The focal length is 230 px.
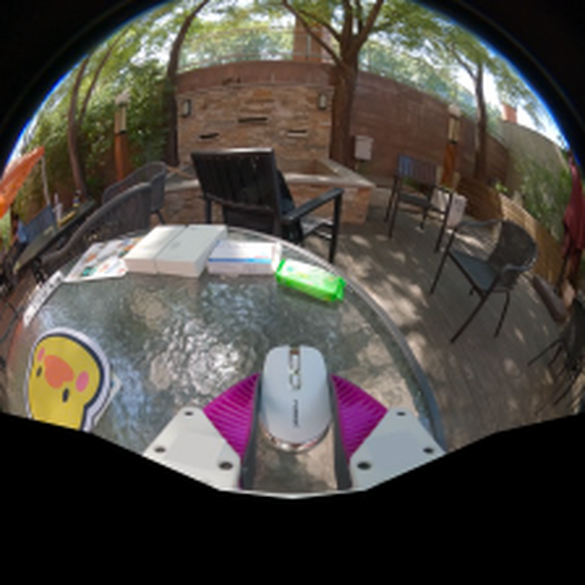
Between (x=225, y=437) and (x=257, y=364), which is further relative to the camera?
(x=257, y=364)

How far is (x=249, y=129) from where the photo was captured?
2.960m

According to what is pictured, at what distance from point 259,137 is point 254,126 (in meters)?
0.215

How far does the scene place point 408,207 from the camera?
2.851m

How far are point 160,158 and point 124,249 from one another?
3495 millimetres

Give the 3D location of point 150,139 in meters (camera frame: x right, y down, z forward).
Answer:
(-2.178, -2.321, 2.333)

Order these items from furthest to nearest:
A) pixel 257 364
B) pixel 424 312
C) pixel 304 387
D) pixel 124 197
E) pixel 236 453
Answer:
pixel 424 312 > pixel 124 197 > pixel 257 364 > pixel 304 387 > pixel 236 453

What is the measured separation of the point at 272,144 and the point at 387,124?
7.465 ft

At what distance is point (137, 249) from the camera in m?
0.321

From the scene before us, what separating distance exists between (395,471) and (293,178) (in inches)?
85.06

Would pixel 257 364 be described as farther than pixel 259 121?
No

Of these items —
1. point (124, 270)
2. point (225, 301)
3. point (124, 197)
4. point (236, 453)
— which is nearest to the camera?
point (236, 453)

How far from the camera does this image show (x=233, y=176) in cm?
75.2

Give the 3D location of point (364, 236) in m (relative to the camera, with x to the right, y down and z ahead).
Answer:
(0.684, -0.531, 2.073)

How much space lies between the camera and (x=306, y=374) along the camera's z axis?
143 millimetres

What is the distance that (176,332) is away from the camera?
0.233 m

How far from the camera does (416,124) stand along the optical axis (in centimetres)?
309.0

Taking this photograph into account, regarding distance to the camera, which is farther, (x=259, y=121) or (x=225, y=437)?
(x=259, y=121)

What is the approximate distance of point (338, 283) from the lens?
0.959 ft

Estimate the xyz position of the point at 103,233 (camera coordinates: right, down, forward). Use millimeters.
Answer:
(-630, -193, 535)

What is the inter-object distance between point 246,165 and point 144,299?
1.983 ft

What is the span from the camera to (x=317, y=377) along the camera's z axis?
0.143m

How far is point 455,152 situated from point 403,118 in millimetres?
1373
